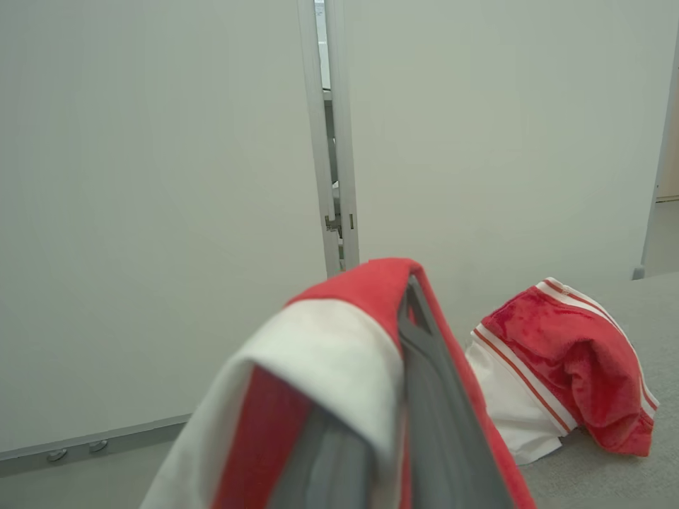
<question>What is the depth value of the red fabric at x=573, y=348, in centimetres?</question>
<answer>I'd estimate 27 centimetres.</answer>
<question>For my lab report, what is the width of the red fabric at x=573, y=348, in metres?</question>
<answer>It's about 0.07 metres across.</answer>
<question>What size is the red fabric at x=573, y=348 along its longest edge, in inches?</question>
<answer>It measures roughly 6 inches.</answer>
